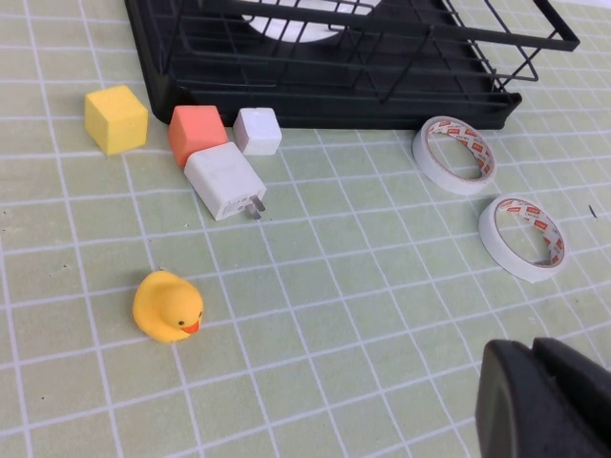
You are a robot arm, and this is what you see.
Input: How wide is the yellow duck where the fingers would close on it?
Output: Around 4.9 cm, I'd say.
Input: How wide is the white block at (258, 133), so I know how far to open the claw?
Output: I'd put it at 4.2 cm.
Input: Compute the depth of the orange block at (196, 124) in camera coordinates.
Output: Estimated at 47.2 cm.
